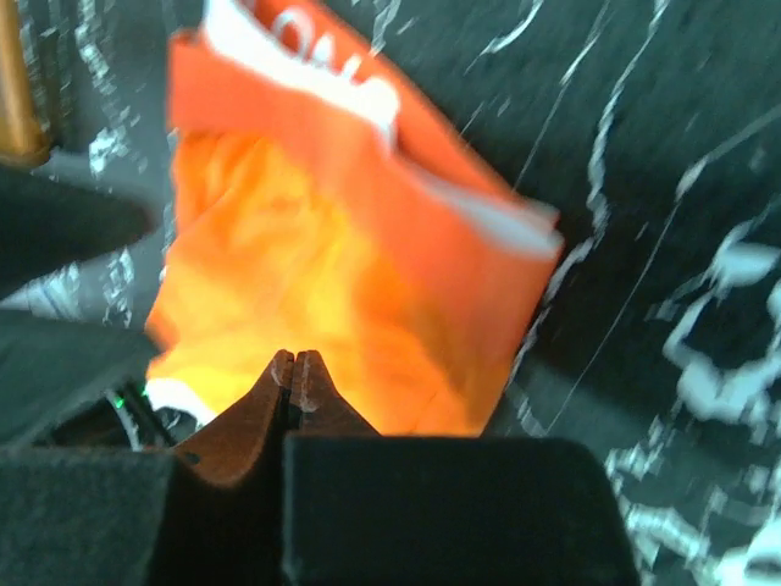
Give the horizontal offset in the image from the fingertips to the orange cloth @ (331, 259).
1.1 cm to the right
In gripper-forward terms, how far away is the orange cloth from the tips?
4.4 cm
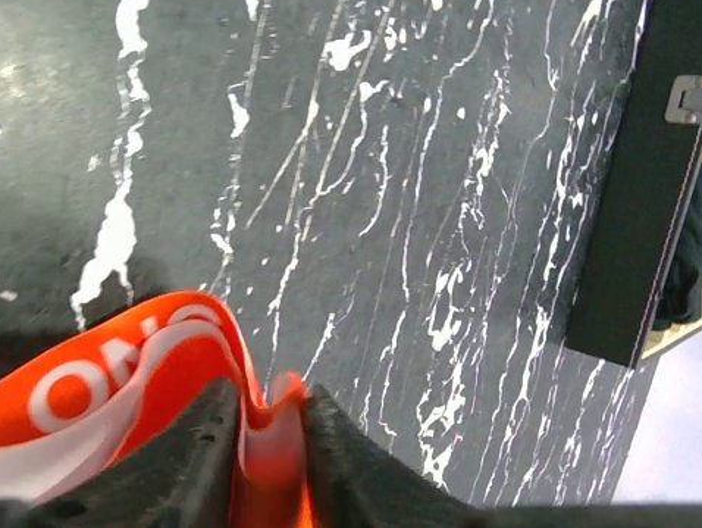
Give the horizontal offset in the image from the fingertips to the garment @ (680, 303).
25.7 cm to the right
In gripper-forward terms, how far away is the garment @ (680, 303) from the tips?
17.9 cm
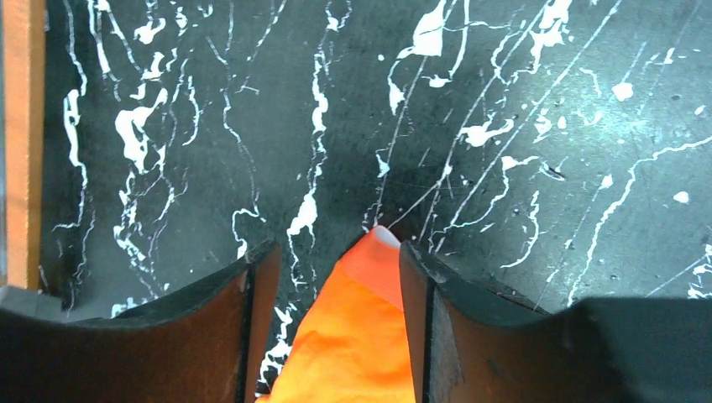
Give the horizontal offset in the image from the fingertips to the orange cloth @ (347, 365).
0.2 cm to the right
